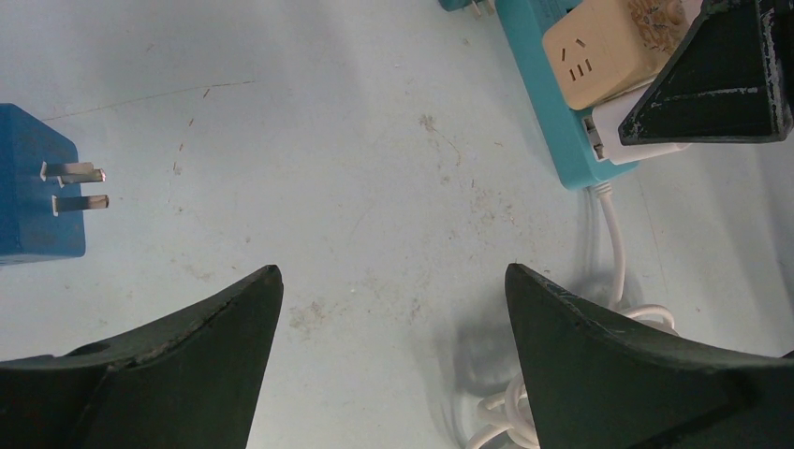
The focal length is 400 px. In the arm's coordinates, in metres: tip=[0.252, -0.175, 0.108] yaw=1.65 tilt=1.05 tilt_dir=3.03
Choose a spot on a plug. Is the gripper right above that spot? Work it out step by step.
Plug: pixel (45, 173)
Spot straight below the gripper: (344, 275)
Error right in the image ≈ -0.137 m
Error up in the image ≈ 0.043 m
Image right, in the arm's axes = (cos(yaw), sin(yaw)) = (cos(1.65), sin(1.65)) = (-0.079, 0.997)
Image up, in the arm's axes = (-sin(yaw), cos(yaw)) = (-0.997, -0.079)
Move = error right * image right + error up * image up = -0.137 * (-0.079, 0.997) + 0.043 * (-0.997, -0.079) = (-0.032, -0.140) m
Goal = tip + move = (0.252, -0.175) + (-0.032, -0.140) = (0.220, -0.315) m
Distance to move = sqrt((-0.032)^2 + (-0.140)^2) = 0.144 m
Lined up (within 0.02 m)? 0.144 >= 0.02, so no
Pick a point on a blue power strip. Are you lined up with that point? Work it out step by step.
Blue power strip: pixel (530, 25)
Spot straight below the gripper: (344, 275)
Error right in the image ≈ 0.124 m
Error up in the image ≈ 0.172 m
Image right, in the arm's axes = (cos(yaw), sin(yaw)) = (cos(1.65), sin(1.65)) = (-0.079, 0.997)
Image up, in the arm's axes = (-sin(yaw), cos(yaw)) = (-0.997, -0.079)
Move = error right * image right + error up * image up = 0.124 * (-0.079, 0.997) + 0.172 * (-0.997, -0.079) = (-0.181, 0.110) m
Goal = tip + move = (0.252, -0.175) + (-0.181, 0.110) = (0.071, -0.065) m
Distance to move = sqrt((-0.181)^2 + 0.110^2) = 0.212 m
Lined up (within 0.02 m)? 0.212 >= 0.02, so no
